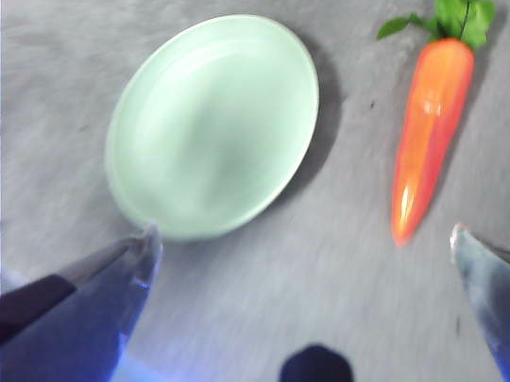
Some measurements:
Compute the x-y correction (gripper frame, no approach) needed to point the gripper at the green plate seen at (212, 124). Move 86 mm left and 41 mm down.
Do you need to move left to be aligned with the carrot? no
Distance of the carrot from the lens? 303 mm or so.
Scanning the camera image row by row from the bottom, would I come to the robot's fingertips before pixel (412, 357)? No.
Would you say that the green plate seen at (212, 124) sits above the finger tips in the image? Yes.
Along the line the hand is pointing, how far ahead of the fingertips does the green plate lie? 249 mm in the pointing direction.
